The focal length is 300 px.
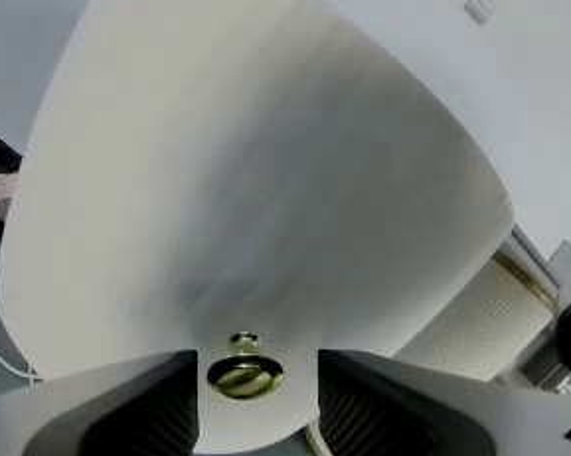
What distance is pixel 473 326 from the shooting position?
25.35 inches

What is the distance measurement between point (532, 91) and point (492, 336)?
2.773 feet

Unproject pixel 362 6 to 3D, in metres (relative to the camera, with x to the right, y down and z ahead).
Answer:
(0.225, -0.621, 0.704)

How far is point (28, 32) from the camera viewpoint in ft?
2.072

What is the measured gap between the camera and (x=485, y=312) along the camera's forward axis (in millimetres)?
632

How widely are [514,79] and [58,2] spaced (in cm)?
149.1

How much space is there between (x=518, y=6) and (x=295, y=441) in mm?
1542

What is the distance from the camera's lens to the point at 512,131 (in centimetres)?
87.3

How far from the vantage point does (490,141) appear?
88.1cm

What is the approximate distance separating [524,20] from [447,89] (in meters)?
0.426

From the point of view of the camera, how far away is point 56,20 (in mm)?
633

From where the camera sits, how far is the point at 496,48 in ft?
2.504

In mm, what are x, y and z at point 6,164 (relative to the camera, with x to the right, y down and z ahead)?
(-956, -202, 776)

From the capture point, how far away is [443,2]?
0.706 meters

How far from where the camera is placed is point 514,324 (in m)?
0.615

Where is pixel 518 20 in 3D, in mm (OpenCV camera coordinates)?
(800, -683, 728)
